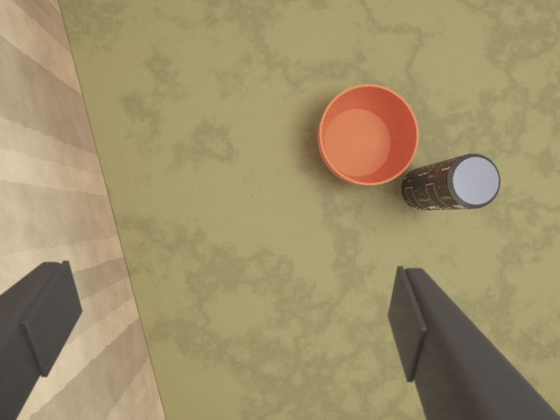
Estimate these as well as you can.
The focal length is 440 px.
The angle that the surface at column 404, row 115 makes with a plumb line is 6°.
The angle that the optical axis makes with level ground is 86°.
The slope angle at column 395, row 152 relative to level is 68°.
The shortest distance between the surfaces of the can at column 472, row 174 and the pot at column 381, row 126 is 0.6 in.
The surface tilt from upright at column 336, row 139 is 90°.
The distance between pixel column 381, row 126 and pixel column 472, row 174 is 6.2 in.
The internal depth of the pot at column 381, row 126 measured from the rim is 2.1 in.
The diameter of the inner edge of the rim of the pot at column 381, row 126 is 4.2 in.
